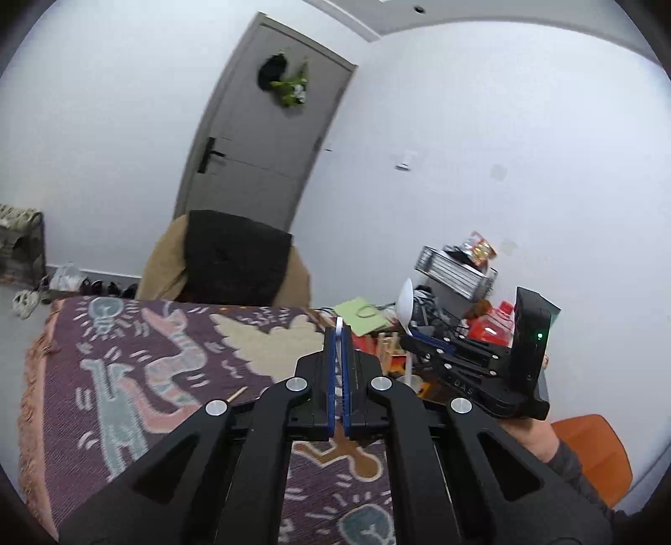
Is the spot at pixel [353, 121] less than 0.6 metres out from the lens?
No.

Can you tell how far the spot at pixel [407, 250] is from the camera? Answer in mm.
1142 millimetres.

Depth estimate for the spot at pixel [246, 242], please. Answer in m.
0.677 metres.

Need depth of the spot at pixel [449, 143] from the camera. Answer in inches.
39.1 inches.

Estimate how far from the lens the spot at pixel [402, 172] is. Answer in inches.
47.0 inches.

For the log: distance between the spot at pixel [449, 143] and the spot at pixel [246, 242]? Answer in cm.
96.3 centimetres.

